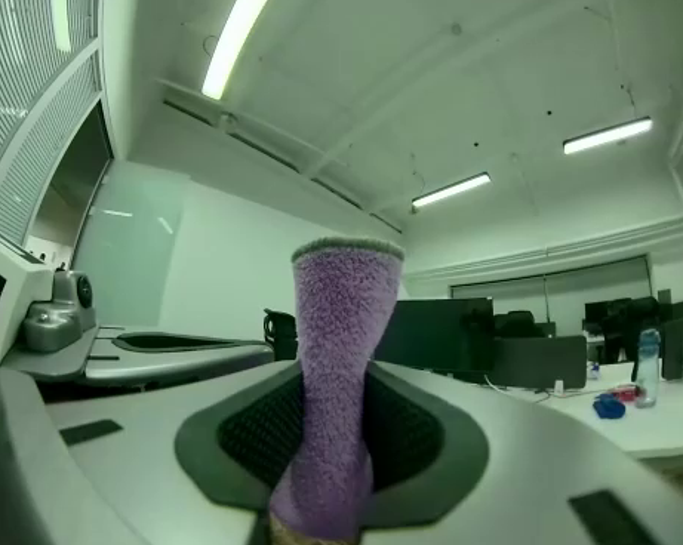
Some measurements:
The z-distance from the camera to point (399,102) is 2.092 metres.
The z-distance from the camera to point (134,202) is 1.876 metres.
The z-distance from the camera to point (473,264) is 3.712 metres.
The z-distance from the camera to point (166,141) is 2.165 metres.
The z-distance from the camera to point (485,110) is 2.060 metres.
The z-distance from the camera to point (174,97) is 2.156 metres.
